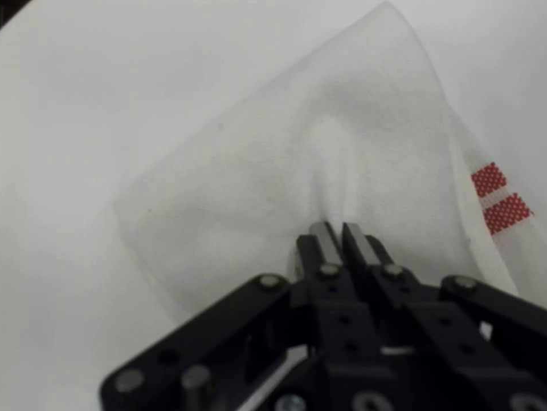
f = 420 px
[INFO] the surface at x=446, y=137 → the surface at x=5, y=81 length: 0.242 meters
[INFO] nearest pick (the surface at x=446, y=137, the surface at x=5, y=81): The surface at x=446, y=137
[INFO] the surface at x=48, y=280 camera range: 0.233 meters
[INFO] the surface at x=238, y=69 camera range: 0.211 meters
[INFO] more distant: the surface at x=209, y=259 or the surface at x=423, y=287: The surface at x=209, y=259
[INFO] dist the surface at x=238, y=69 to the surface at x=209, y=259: 0.097 meters
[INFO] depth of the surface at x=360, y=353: 0.088 meters
